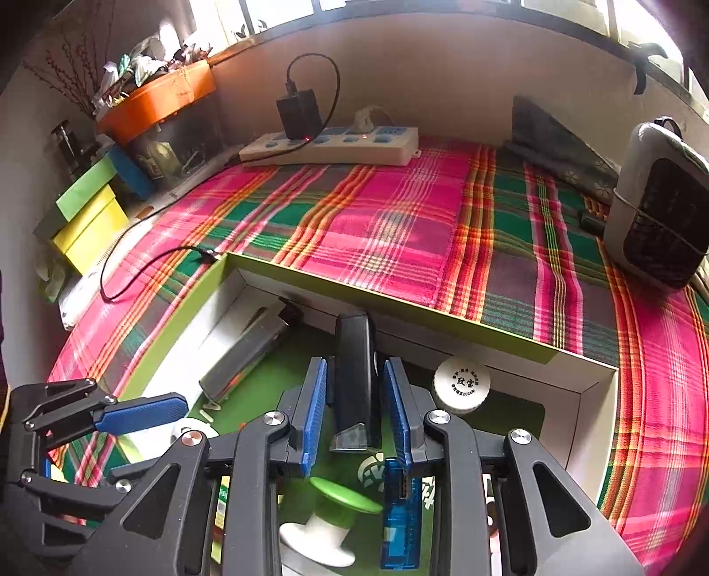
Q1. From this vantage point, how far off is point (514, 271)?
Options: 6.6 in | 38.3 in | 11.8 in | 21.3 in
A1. 6.6 in

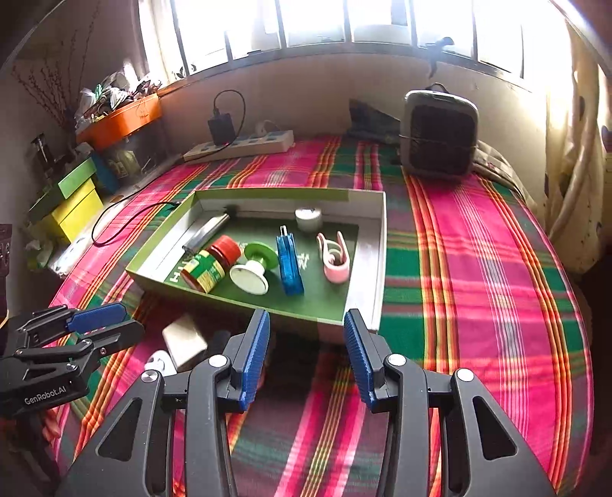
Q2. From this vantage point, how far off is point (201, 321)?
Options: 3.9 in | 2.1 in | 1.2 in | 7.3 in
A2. 7.3 in

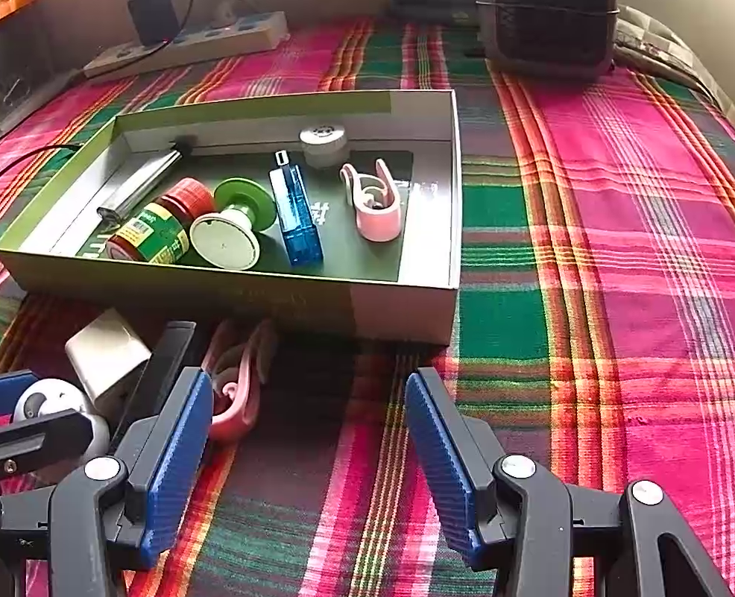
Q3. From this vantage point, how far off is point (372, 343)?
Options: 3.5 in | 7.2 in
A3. 7.2 in

